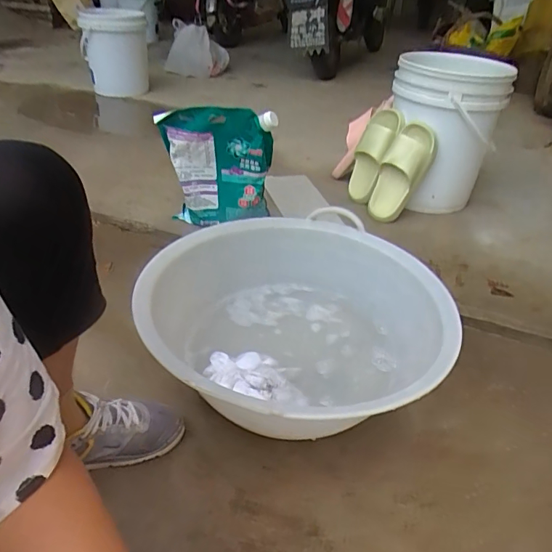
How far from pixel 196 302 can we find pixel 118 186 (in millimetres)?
630

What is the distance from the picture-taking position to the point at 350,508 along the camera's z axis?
658 mm

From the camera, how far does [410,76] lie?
4.122 feet

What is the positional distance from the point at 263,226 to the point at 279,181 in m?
0.481

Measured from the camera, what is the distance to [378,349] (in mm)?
879

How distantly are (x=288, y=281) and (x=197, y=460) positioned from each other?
0.455 meters

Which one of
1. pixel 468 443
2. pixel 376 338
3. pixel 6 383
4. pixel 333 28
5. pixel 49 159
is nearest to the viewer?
pixel 6 383

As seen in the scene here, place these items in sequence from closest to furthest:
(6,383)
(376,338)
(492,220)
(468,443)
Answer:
(6,383), (468,443), (376,338), (492,220)

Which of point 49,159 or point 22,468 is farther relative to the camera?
point 49,159

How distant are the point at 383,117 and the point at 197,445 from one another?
3.501ft

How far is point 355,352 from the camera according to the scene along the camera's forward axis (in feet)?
2.859

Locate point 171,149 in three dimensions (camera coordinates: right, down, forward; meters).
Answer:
(-0.234, -0.281, 1.035)

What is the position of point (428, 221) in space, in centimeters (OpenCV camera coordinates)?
(44.5, -15.8, 135.7)

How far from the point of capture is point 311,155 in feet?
5.414

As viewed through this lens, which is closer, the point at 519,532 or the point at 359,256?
the point at 519,532

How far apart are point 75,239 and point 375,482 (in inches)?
21.57

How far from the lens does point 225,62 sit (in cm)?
256.0

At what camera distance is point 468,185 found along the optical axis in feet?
4.402

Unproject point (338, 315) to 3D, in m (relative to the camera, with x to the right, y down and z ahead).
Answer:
(0.130, 0.083, 0.970)

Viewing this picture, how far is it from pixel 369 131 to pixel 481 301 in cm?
58.0

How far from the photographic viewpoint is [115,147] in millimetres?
1610

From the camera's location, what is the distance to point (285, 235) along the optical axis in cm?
104.4
